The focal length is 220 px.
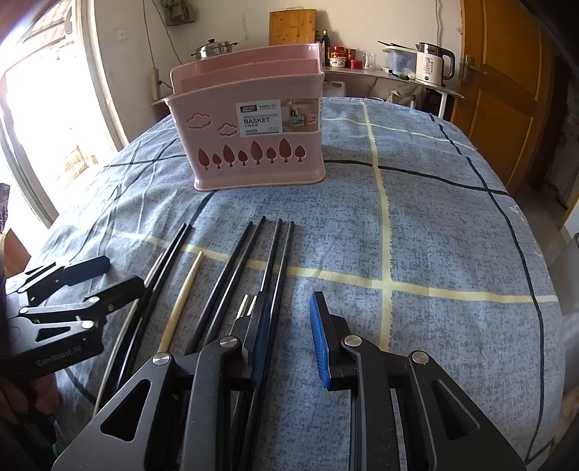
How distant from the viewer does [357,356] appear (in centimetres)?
6.9

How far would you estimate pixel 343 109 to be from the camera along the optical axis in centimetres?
37.1

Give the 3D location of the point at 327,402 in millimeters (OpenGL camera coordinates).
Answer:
(20, -83, -94)

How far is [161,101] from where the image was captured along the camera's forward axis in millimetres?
1019

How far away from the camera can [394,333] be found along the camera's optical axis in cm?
11.3

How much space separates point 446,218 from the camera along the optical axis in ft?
0.55

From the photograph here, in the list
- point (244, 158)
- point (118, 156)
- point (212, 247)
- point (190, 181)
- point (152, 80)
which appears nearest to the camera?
point (212, 247)

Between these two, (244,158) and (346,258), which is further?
(244,158)

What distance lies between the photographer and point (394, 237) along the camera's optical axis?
15.8 centimetres

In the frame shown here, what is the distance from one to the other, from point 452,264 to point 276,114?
0.610 ft

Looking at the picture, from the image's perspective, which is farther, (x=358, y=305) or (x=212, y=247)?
(x=212, y=247)

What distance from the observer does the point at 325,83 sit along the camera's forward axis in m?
1.11

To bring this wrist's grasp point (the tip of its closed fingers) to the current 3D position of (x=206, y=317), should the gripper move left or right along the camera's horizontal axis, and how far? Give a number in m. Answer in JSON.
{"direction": "left", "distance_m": 0.054}

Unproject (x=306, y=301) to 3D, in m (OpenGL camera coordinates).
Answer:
(0.011, -0.036, -0.132)

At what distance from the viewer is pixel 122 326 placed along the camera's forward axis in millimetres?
126

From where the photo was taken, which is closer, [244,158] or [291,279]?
[291,279]

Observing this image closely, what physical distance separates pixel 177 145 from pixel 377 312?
36.8cm

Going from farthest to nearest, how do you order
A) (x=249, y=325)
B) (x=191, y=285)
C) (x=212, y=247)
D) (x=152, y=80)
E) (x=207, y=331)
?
(x=152, y=80) > (x=212, y=247) > (x=191, y=285) > (x=207, y=331) > (x=249, y=325)

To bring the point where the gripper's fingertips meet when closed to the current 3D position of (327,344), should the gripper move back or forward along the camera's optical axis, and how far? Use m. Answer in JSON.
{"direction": "back", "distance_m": 0.051}

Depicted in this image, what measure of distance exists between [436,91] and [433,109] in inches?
5.08

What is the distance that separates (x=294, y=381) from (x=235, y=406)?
0.04 metres

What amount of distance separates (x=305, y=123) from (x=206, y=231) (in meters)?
0.12

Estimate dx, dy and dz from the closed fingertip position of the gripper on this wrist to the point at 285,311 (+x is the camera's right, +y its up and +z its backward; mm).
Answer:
(-3, -4, -2)

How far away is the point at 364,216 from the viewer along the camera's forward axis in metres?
0.17

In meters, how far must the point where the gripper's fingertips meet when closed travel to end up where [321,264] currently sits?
0.04

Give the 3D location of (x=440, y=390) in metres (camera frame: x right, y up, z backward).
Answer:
(0.051, -0.049, -0.049)

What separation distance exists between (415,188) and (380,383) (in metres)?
0.20
